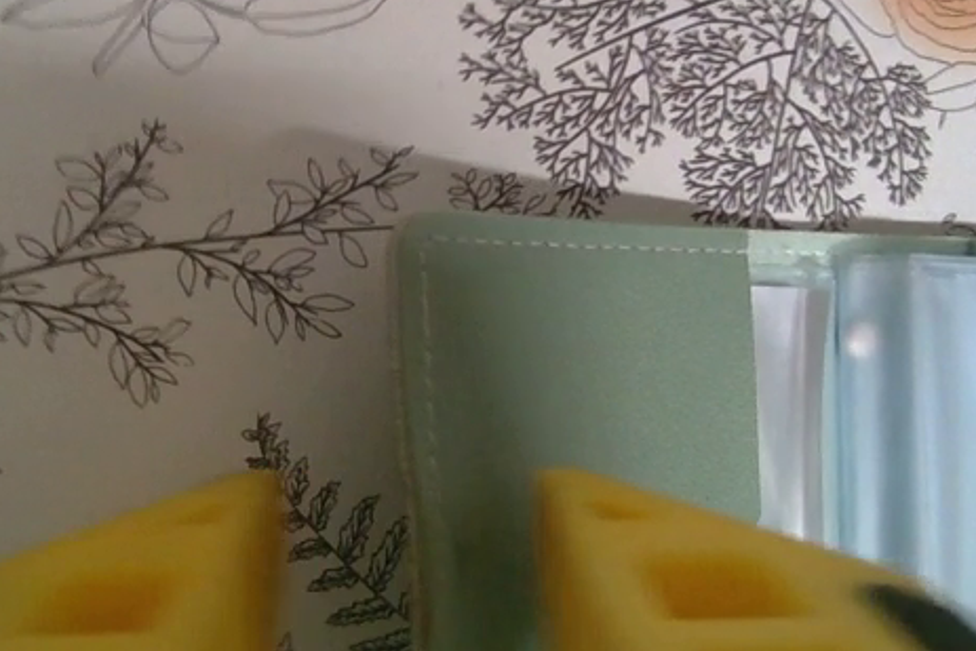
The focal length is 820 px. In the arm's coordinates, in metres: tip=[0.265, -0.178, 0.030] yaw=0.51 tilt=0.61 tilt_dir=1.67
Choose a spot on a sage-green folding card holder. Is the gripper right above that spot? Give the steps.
Sage-green folding card holder: at (561, 342)
Spot straight below the gripper: (385, 484)
Gap right in the picture ~ 0.022 m
Gap up in the picture ~ 0.017 m
Picture right, in the arm's axes = (cos(yaw), sin(yaw)) = (cos(0.51), sin(0.51)) = (0.873, 0.488)
Picture up, in the arm's axes = (-sin(yaw), cos(yaw)) = (-0.488, 0.873)
Move = gap right * picture right + gap up * picture up = 0.022 * (0.873, 0.488) + 0.017 * (-0.488, 0.873) = (0.011, 0.026) m
New position = tip + move = (0.265, -0.178) + (0.011, 0.026) = (0.276, -0.152) m
Distance to move = sqrt(0.011**2 + 0.026**2) = 0.028 m
Lined up (within 0.02 m)? 0.028 >= 0.02, so no
